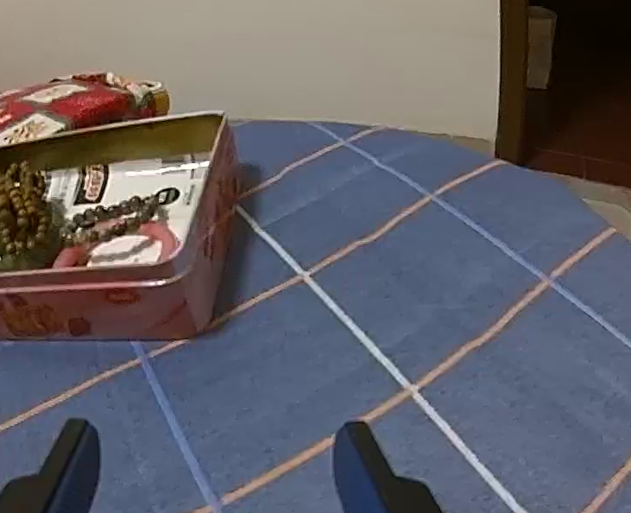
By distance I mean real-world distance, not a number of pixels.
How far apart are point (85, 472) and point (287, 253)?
8.15 inches

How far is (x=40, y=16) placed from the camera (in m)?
1.489

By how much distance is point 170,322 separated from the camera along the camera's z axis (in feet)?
0.795

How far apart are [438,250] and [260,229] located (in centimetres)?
10.4

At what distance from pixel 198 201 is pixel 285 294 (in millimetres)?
64

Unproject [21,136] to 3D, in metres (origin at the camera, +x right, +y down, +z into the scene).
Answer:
(-0.312, -0.138, 0.499)

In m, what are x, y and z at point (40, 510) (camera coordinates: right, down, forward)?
(-0.043, 0.042, 0.070)

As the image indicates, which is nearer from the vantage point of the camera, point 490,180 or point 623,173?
point 490,180

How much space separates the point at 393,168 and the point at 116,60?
4.941 ft

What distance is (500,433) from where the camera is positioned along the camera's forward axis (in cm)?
19.1

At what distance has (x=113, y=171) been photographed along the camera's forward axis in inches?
14.17

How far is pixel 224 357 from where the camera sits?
23.8 cm

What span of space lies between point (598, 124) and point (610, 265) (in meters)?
1.723

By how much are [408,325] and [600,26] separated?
9.374 feet

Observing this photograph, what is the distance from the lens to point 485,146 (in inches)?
56.10

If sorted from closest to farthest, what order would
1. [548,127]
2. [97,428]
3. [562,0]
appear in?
[97,428] < [548,127] < [562,0]

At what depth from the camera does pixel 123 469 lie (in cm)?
19.4

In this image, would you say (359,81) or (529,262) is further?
(359,81)

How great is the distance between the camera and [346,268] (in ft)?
0.902

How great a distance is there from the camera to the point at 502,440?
0.189 m

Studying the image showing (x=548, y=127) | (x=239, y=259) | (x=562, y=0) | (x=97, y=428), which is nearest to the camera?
(x=97, y=428)

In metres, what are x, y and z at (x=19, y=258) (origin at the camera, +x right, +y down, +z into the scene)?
(-0.184, -0.001, 0.295)

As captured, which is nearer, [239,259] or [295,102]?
[239,259]
